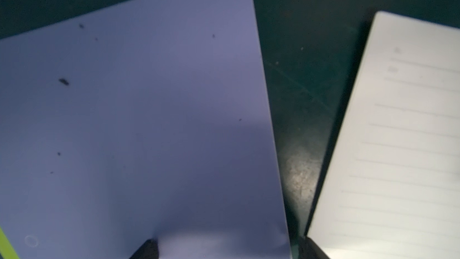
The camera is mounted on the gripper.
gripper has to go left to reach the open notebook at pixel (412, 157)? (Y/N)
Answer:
N
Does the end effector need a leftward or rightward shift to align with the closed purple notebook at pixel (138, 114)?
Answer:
Left
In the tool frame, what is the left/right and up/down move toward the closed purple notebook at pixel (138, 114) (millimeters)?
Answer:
Left: 40 mm, up: 57 mm
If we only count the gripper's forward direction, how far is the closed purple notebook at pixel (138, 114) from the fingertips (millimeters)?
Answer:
Approx. 14 mm
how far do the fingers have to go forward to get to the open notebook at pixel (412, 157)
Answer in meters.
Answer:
Approx. 0.008 m
